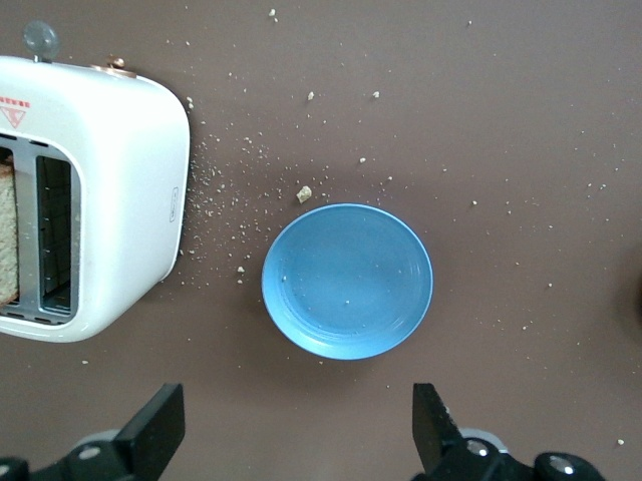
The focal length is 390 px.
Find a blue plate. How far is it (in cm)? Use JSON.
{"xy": [348, 271], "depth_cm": 46.2}
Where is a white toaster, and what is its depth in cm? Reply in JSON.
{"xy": [96, 137], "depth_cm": 27.1}
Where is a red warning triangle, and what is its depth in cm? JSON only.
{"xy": [14, 115], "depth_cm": 26.3}
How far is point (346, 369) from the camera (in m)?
0.514
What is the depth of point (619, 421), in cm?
53.2
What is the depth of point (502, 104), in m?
0.404
